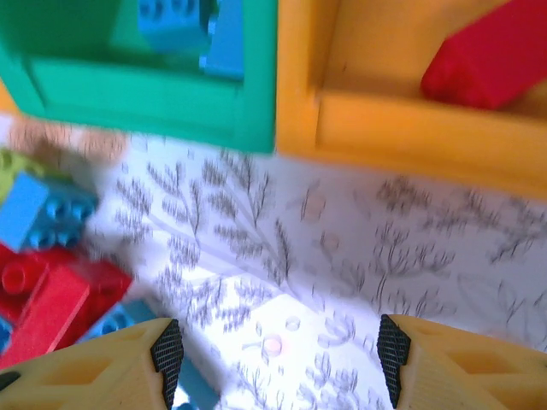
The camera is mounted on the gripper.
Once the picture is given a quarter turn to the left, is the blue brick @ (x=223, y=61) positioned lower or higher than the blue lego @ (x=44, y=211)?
Higher
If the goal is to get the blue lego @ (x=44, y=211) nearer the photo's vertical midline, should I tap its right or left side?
Left
